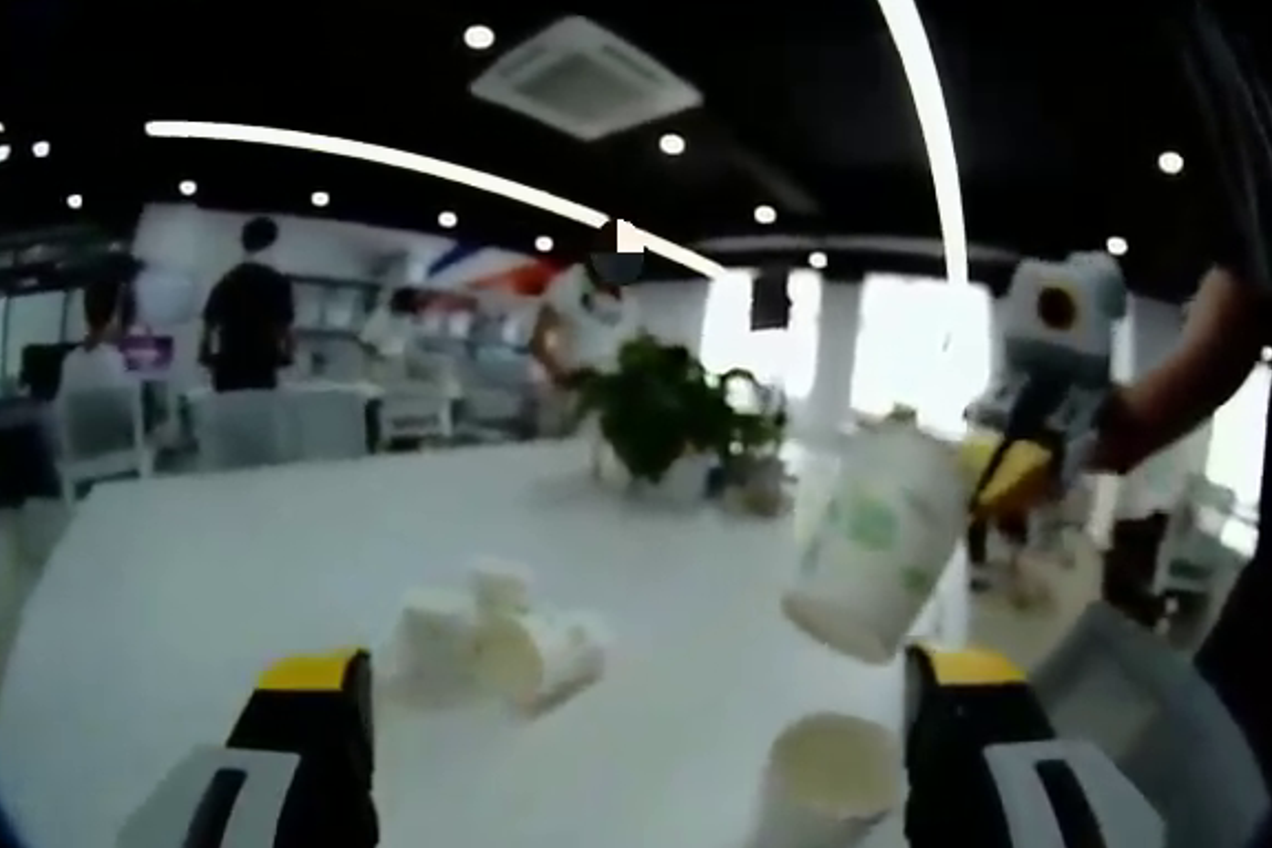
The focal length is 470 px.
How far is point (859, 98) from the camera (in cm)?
193.3
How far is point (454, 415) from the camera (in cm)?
294.3
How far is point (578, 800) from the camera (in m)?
0.227
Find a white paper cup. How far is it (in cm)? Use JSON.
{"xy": [835, 762], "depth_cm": 16.7}
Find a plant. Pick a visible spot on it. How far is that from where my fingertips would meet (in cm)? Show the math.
Where the fingertips would meet: pixel (615, 635), depth ~ 12.4 cm
Plant: pixel (662, 408), depth ~ 79.0 cm
Forward = object depth - fingertip depth = 79.0 - 12.4 = 66.6 cm
Right of the fingertips ~ 6.6 cm
Down from the fingertips ~ -12.6 cm
Total distance = sqrt(forward**2 + right**2 + down**2) = sqrt(66.6**2 + 6.6**2 + (-12.6)**2) = 68.1 cm
